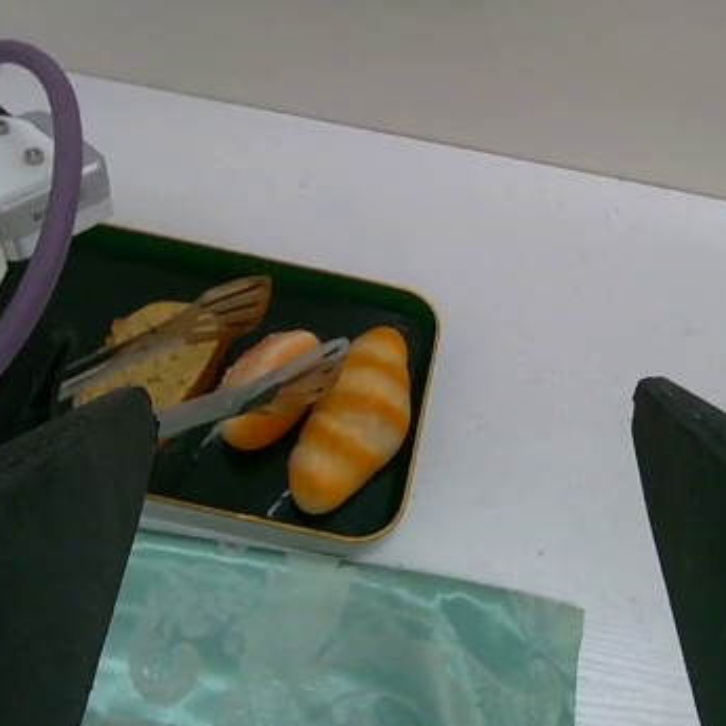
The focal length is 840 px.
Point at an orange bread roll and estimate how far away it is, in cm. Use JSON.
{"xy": [354, 432], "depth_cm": 49.6}
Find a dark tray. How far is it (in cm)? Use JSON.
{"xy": [118, 270], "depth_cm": 58.3}
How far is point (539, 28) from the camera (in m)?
0.575
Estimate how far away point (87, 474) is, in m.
0.122
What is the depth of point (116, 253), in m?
0.588
